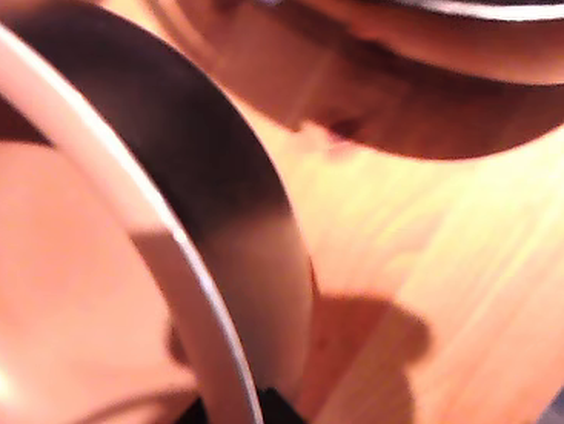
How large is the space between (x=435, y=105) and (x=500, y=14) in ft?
0.537

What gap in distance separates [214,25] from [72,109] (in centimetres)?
29.1

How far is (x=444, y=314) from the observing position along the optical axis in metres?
0.357

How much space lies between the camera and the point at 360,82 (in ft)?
1.170

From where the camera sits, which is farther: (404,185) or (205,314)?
(404,185)

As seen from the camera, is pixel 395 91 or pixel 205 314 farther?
pixel 395 91

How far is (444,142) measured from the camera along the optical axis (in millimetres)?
351

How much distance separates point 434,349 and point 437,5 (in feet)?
0.699

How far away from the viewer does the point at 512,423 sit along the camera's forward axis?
354mm

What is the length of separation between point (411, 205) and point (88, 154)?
0.278 meters

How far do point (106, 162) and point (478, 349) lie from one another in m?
0.298

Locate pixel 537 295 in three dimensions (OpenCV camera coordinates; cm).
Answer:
(12.1, 4.1, 34.7)

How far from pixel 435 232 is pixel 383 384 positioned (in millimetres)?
83

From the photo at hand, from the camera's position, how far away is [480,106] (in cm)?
34.6

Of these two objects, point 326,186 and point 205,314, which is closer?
point 205,314

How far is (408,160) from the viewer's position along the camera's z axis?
1.163ft

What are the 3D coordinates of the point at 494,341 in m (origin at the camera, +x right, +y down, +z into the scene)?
(0.103, 0.064, 0.353)

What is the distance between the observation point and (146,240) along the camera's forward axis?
0.314 ft

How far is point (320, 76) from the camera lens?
1.182 feet

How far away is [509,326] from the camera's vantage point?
35.1cm

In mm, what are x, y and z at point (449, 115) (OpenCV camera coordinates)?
(80, -46, 349)
